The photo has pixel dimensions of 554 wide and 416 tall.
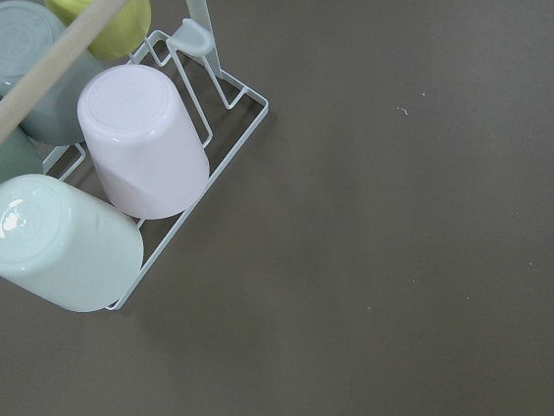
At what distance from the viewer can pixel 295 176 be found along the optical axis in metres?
0.410

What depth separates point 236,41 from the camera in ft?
1.439

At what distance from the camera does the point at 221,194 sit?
404 millimetres

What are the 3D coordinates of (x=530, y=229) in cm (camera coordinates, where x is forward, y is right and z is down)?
(40.4, 22.5, 1.9)

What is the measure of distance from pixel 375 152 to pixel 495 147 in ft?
0.367

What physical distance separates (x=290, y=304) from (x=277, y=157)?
0.131m

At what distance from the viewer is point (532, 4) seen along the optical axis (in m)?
0.457

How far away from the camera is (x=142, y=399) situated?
1.191 ft

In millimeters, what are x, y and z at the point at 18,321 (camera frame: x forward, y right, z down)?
(374, -214, 94)

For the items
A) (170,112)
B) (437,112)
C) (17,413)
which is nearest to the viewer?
(170,112)

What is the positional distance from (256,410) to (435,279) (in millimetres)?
185

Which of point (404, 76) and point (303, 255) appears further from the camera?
point (404, 76)

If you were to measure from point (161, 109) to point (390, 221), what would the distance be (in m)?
0.232

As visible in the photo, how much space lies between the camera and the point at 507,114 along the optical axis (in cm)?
42.9

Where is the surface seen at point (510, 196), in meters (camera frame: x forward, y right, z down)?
(0.410, 0.209, -0.010)

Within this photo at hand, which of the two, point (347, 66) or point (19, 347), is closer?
point (19, 347)

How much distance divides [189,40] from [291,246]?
196 millimetres

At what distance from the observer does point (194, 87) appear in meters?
0.426

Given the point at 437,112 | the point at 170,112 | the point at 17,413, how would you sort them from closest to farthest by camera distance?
the point at 170,112
the point at 17,413
the point at 437,112

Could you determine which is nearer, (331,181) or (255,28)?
(331,181)

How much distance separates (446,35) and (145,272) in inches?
14.16

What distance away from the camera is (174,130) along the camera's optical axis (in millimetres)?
259

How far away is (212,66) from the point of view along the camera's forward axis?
1.351 ft
